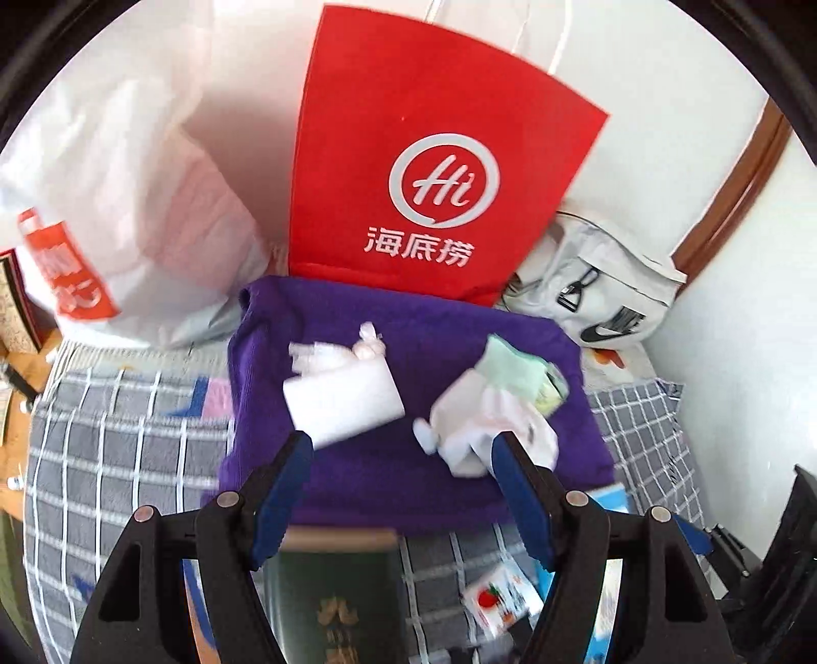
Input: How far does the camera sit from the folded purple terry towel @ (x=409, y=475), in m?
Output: Looking through the camera, the folded purple terry towel @ (x=409, y=475) is about 0.234 m away.
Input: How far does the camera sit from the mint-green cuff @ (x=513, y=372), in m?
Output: Looking through the camera, the mint-green cuff @ (x=513, y=372) is about 0.288 m away.
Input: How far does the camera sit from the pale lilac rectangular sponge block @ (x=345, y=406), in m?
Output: Looking through the camera, the pale lilac rectangular sponge block @ (x=345, y=406) is about 0.216 m away.
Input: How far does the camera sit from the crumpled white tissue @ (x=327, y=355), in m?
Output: Looking through the camera, the crumpled white tissue @ (x=327, y=355) is about 0.252 m away.
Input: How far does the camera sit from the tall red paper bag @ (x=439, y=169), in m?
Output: Looking through the camera, the tall red paper bag @ (x=439, y=169) is about 0.199 m away.
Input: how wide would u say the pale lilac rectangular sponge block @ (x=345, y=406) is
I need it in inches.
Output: The estimated width of the pale lilac rectangular sponge block @ (x=345, y=406) is 2.0 in.
